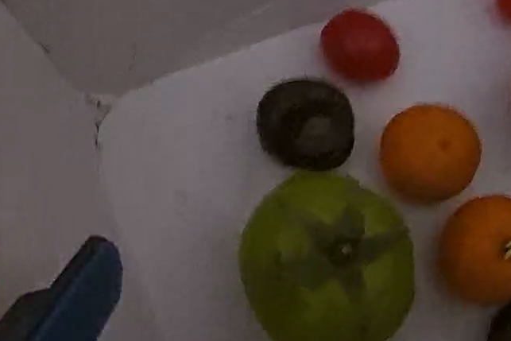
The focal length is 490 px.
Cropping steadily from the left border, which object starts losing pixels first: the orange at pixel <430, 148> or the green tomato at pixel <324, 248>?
The green tomato
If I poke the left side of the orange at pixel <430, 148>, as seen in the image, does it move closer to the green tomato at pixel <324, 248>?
No
